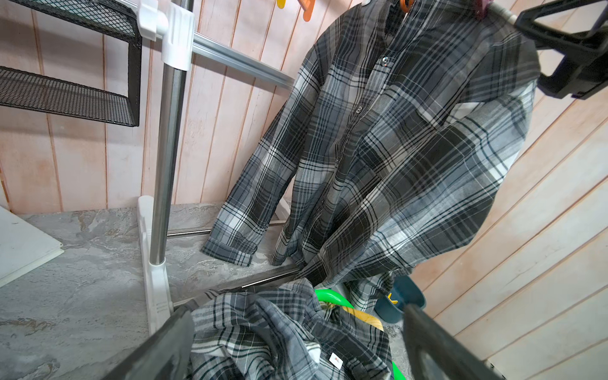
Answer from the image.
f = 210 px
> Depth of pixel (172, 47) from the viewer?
Estimated at 8.3 inches.
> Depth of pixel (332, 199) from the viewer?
Estimated at 16.7 inches.
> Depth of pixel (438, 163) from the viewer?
Estimated at 11.0 inches.
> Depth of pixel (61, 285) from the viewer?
Estimated at 13.4 inches.
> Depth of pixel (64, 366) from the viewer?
Estimated at 10.9 inches.
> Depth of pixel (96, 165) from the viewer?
Estimated at 17.1 inches.
